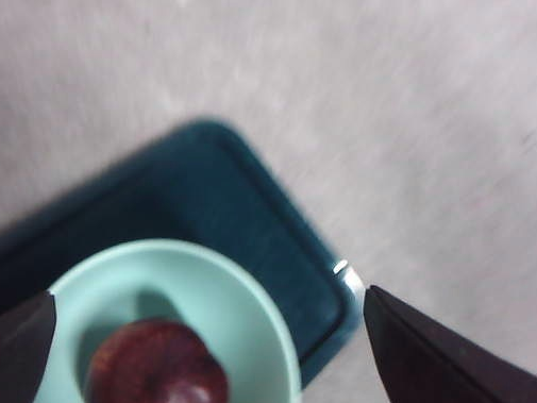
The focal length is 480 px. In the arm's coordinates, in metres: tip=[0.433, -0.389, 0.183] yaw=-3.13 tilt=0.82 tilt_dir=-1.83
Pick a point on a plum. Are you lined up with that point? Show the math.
Plum: pixel (156, 381)
Where the gripper would land if it went straight down: (154, 344)
Error right in the image ~ 0.001 m
Error up in the image ~ -0.014 m
Image right, in the arm's axes = (cos(yaw), sin(yaw)) = (cos(-3.13), sin(-3.13)) = (-1.000, -0.012)
Image up, in the arm's axes = (-sin(yaw), cos(yaw)) = (0.012, -1.000)
Move = error right * image right + error up * image up = 0.001 * (-1.000, -0.012) + (-0.014) * (0.012, -1.000) = (-0.001, 0.014) m
Target = tip + move = (0.433, -0.389) + (-0.001, 0.014) = (0.432, -0.375) m
Length of the move = sqrt((-0.001)**2 + 0.014**2) = 0.014 m
Lined up (within 0.02 m)? 0.014 < 0.02, so yes
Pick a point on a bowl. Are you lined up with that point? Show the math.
Bowl: pixel (268, 325)
Where the gripper would land if it went straight down: (154, 344)
Error right in the image ~ 0.055 m
Error up in the image ~ 0.010 m
Image right, in the arm's axes = (cos(yaw), sin(yaw)) = (cos(-3.13), sin(-3.13)) = (-1.000, -0.012)
Image up, in the arm's axes = (-sin(yaw), cos(yaw)) = (0.012, -1.000)
Move = error right * image right + error up * image up = 0.055 * (-1.000, -0.012) + 0.010 * (0.012, -1.000) = (-0.055, -0.011) m
Target = tip + move = (0.433, -0.389) + (-0.055, -0.011) = (0.378, -0.400) m
Length of the move = sqrt((-0.055)**2 + (-0.011)**2) = 0.056 m
Lined up (within 0.02 m)? 0.056 >= 0.02, so no
